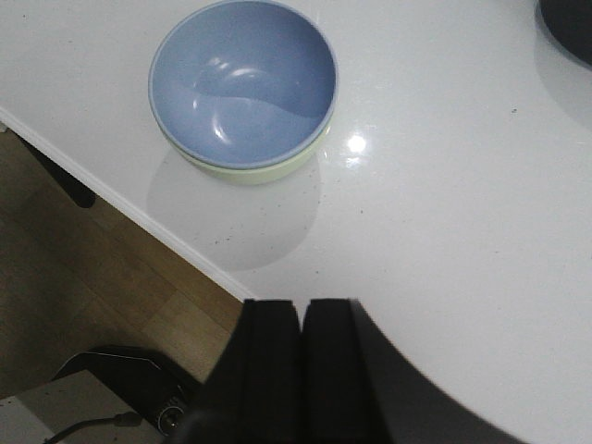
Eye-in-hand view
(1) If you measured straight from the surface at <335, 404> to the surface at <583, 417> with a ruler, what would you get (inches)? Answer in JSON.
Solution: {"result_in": 12.1}
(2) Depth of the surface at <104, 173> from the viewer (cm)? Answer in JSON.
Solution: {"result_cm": 38.0}
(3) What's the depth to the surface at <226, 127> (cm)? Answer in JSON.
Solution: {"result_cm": 37.8}
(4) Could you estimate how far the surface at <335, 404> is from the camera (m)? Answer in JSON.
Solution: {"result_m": 0.080}
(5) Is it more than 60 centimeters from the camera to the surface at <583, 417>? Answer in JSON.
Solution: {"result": false}
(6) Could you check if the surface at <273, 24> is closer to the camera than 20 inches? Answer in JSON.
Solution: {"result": true}
